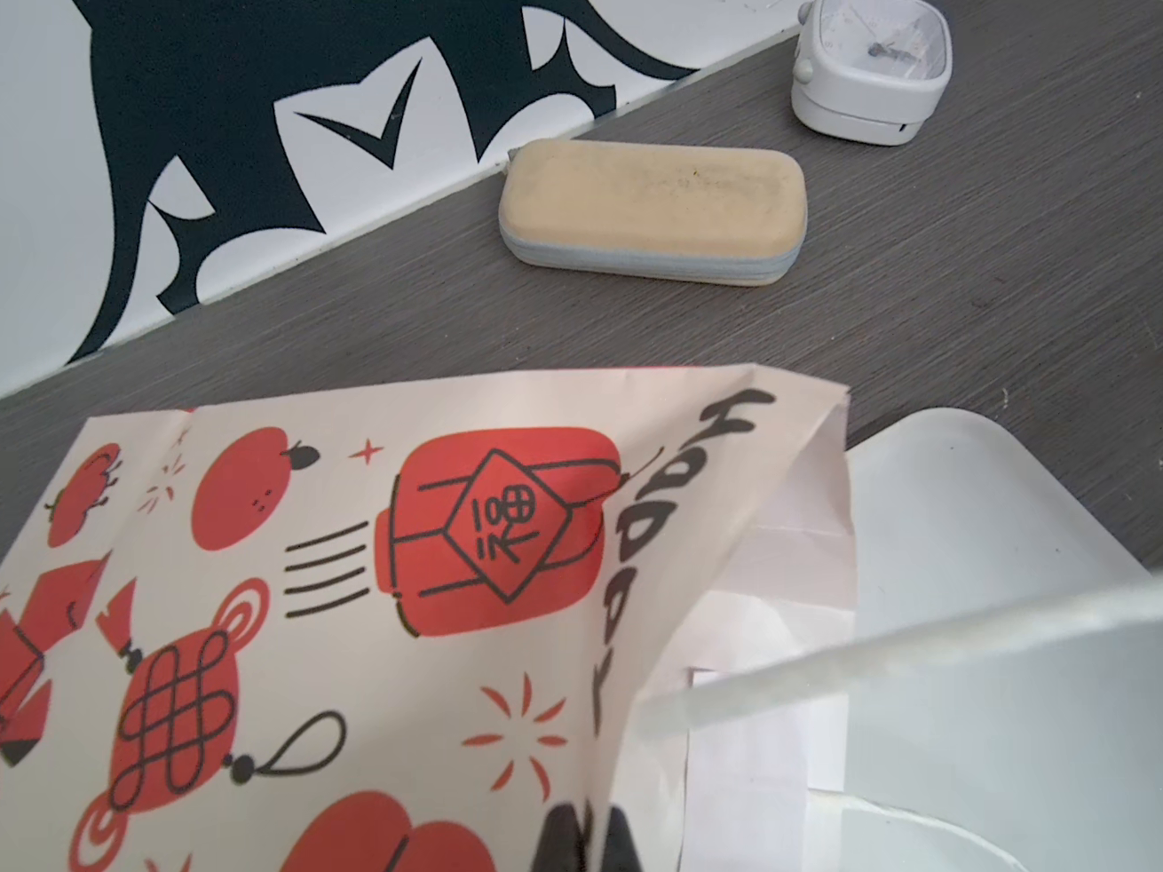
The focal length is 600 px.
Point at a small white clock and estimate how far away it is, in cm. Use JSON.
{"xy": [874, 57], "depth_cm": 37.0}
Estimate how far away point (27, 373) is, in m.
0.400
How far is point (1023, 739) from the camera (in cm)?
24.4
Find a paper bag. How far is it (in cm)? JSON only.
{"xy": [330, 538], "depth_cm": 18.6}
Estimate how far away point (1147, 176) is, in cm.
36.6
